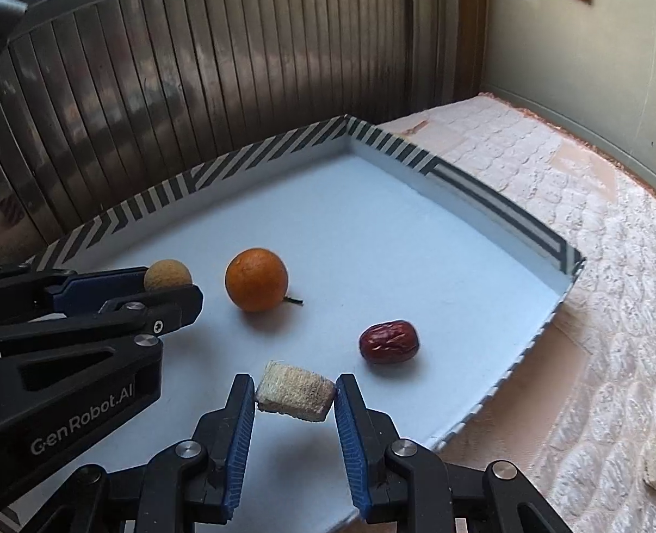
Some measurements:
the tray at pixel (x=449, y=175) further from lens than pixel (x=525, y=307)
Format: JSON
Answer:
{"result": true}
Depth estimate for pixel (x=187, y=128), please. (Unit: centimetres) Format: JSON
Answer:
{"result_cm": 32.1}
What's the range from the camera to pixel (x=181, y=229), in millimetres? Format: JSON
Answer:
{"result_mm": 223}
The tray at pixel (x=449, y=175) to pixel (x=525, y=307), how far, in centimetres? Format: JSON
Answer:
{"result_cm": 10.3}
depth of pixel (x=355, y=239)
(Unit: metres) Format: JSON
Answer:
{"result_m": 0.214}
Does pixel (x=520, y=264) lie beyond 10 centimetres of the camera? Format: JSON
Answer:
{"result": true}
